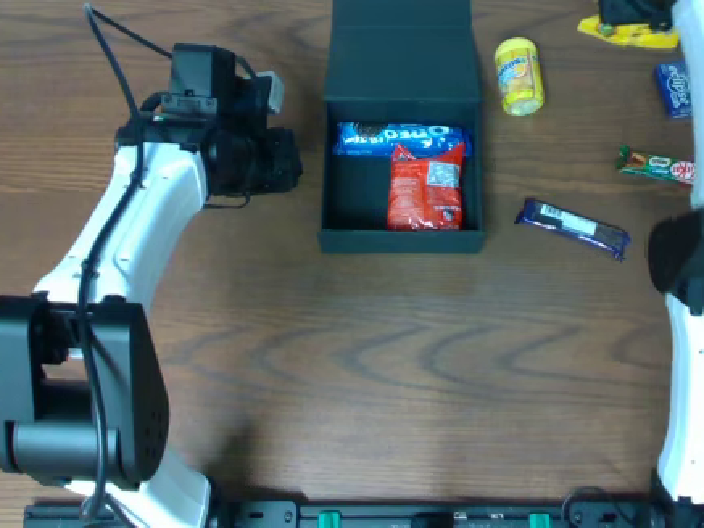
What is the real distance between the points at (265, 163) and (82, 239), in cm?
28.2
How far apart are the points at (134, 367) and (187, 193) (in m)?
0.178
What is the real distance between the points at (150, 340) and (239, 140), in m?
0.303
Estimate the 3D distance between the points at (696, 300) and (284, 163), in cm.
42.3
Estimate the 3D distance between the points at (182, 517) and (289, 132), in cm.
38.1
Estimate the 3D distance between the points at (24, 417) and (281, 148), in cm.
39.2
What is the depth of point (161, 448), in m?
0.503
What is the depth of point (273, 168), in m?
0.773
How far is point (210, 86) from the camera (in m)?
0.665
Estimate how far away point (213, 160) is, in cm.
62.0
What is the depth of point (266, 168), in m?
0.766
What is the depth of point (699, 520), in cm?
67.3
